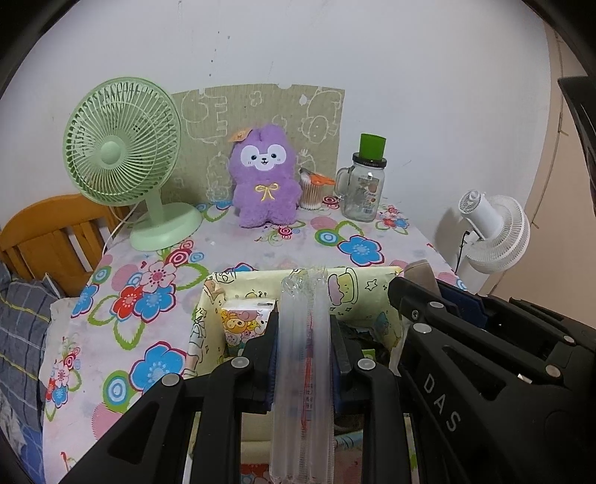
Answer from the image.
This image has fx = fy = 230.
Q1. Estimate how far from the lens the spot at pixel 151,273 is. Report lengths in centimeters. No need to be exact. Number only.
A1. 33

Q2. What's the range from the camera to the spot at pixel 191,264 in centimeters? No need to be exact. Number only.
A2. 35

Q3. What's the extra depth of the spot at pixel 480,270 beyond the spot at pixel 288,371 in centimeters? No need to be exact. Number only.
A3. 51

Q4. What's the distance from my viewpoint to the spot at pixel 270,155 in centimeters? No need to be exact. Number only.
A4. 41

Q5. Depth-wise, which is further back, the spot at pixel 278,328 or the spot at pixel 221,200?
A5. spot at pixel 221,200

